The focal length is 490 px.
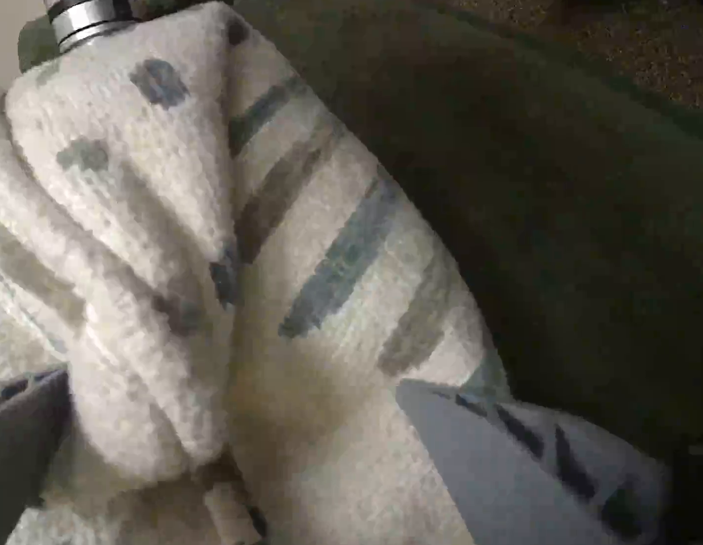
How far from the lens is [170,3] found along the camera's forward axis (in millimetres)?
502

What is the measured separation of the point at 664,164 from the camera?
8.87 inches

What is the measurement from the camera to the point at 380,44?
36.6 cm

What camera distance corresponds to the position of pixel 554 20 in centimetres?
78.2

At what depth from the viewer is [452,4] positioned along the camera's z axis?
999 millimetres

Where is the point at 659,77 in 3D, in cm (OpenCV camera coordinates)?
(42.3, -25.8, 64.3)

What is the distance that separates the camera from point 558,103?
26.8 cm

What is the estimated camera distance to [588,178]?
0.232 m

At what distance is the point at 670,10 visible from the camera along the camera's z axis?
23.96 inches

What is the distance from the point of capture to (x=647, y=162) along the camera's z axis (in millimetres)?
227
